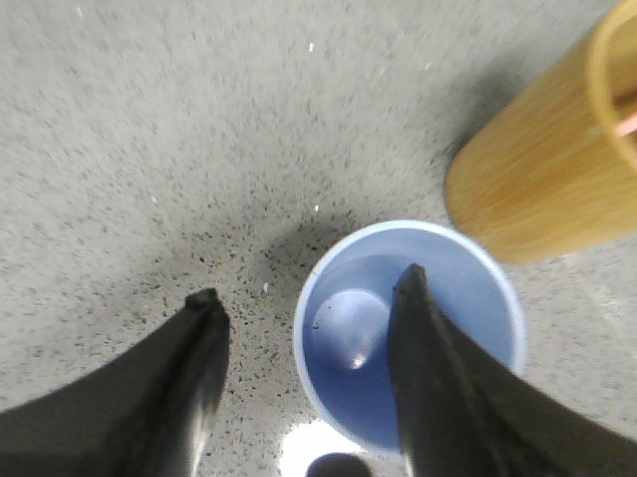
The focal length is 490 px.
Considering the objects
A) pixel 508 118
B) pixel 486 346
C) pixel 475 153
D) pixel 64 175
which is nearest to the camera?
pixel 486 346

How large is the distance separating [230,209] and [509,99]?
0.185m

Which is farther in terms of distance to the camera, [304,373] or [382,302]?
[382,302]

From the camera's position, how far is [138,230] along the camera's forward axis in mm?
266

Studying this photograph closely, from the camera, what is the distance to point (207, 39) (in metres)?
0.290

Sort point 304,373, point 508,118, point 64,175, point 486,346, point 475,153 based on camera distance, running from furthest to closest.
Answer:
point 64,175 > point 475,153 > point 508,118 > point 486,346 > point 304,373

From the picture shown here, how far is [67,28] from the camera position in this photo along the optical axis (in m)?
0.283

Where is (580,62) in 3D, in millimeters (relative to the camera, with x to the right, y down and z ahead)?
(88, -59, 164)

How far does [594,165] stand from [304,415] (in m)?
0.178

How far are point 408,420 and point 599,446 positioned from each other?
0.157ft

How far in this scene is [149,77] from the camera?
283mm

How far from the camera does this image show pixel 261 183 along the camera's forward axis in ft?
0.912

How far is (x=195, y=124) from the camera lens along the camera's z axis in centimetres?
28.0

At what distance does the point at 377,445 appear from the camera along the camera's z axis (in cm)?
15.9

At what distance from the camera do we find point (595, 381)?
27.6cm

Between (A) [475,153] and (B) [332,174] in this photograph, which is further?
(B) [332,174]

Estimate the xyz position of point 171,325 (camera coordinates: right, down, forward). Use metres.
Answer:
(-0.029, 0.017, 0.098)

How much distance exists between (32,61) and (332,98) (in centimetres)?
17.2

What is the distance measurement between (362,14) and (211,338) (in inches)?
10.31

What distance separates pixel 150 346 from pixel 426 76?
26.2cm

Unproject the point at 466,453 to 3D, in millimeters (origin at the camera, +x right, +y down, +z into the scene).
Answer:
(23, 34, 80)

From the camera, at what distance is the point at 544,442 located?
6.5 centimetres

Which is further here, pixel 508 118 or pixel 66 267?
pixel 66 267
